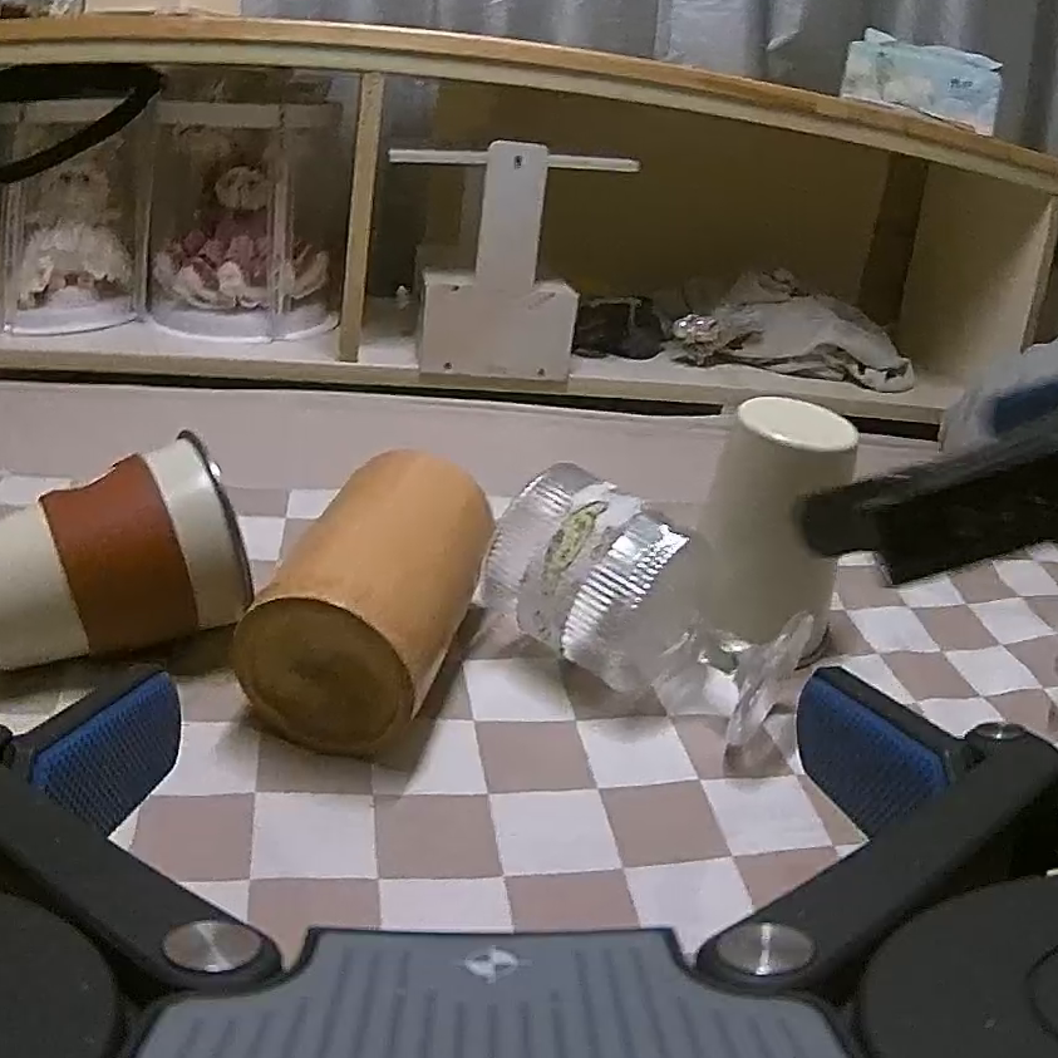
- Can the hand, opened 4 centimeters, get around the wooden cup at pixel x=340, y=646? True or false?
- false
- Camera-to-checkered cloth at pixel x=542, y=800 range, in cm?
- around 31.0 centimeters
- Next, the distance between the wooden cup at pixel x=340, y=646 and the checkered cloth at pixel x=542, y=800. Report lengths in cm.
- around 8.8 centimeters
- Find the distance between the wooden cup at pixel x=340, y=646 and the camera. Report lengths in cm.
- around 30.0 centimeters
